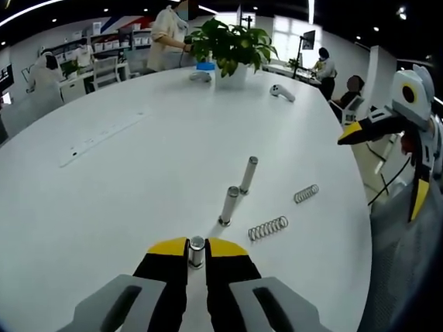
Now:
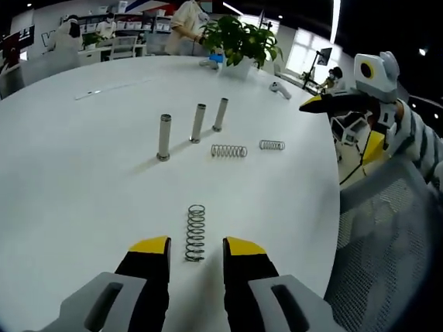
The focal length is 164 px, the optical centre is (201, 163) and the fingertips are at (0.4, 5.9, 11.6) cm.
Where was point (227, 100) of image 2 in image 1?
[256, 160]
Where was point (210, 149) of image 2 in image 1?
[247, 233]
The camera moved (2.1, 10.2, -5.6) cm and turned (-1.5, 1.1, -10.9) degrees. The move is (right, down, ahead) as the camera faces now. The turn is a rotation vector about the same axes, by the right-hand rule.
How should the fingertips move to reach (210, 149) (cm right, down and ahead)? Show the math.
In image 1: (247, 233)
Lens distortion: small
With the camera's turn undone = (247, 233) rotated by (1.5, -1.1, 10.9) degrees = (230, 235)
Disparity in y = 235 - 149 = 86 px
Pixels from centre = 235 - 163 = 72 px
Depth = (focal length × move down - pixels from centre × move ahead) / disparity = (164 × 10.2 - 72 × (-5.6)) / 86 = (1672.8 - (-403.2)) / 86 = 2076 / 86 = 24.1 cm
Right of the camera = (x - centre x) × depth / focal length = (210 - 201) × 24.1 / 164 = 1.3 cm
Down from the camera = (y - centre y) × depth / focal length = (149 - 163) × 24.1 / 164 = -2.1 cm
From the fingertips = (right, down, depth) - fingertips = (1.3, -2.1, 24.1) - (0.4, 5.9, 11.6) = (0.9, -8.0, 12.5) cm
Would closing now pinch that exact spot? no
